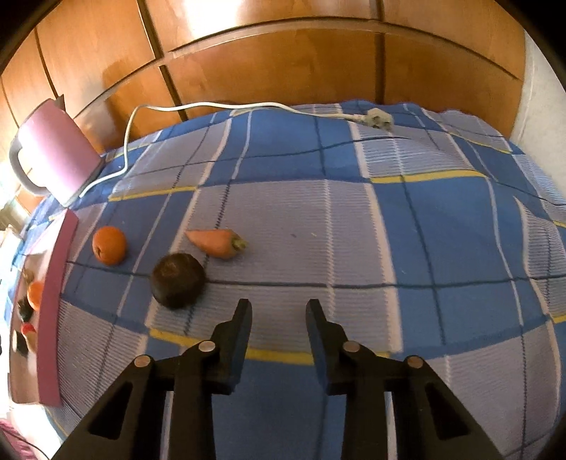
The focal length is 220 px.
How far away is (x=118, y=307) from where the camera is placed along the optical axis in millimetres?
151

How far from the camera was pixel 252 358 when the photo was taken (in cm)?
11.8

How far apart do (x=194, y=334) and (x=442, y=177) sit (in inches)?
9.75

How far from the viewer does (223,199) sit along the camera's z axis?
0.669 ft

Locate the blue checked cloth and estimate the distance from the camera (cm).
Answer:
[389,230], 15.5 cm

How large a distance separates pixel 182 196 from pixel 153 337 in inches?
5.92

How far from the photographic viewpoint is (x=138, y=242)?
192mm

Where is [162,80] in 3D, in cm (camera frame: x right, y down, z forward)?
(-22.8, -33.0, 29.1)

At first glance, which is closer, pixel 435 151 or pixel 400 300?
pixel 400 300

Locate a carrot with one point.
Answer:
[218, 242]

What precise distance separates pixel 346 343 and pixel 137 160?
410 millimetres

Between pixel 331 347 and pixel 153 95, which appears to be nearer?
pixel 331 347

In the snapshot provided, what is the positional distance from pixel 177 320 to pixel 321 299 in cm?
10.2

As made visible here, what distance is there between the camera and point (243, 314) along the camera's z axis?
103 mm

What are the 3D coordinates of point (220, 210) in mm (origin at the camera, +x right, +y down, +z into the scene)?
(-53, -34, 196)

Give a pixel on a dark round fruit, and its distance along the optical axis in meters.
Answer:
(179, 281), 0.135 meters

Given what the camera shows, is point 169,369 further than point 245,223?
No

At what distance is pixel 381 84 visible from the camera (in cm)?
27.5

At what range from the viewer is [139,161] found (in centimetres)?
30.2

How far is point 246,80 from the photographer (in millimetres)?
302
